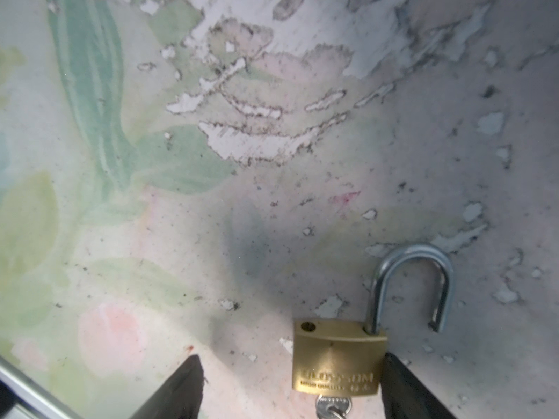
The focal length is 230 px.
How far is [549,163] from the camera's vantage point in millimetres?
71

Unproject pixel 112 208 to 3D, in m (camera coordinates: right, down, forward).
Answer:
(-0.064, 0.000, 0.094)

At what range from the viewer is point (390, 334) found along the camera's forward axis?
3.55 inches

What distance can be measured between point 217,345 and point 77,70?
108 mm

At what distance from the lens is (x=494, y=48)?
0.217 ft

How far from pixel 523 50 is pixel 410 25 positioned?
0.103ft

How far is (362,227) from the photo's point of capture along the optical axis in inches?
3.25

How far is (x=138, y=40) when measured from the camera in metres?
0.079

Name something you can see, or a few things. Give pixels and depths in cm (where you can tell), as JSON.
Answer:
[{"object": "silver key", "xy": [332, 406]}, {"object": "brass padlock", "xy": [340, 362], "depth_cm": 8.4}]

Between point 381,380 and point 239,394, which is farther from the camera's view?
point 239,394

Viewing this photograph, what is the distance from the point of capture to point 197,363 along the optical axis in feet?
0.283

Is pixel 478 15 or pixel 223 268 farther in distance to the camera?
pixel 223 268

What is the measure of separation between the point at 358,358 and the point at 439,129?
0.259ft

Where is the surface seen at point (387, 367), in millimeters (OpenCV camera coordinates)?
(38, 52, 76)

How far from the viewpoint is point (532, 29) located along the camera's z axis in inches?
2.55

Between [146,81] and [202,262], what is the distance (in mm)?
61

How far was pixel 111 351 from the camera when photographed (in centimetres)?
11.1
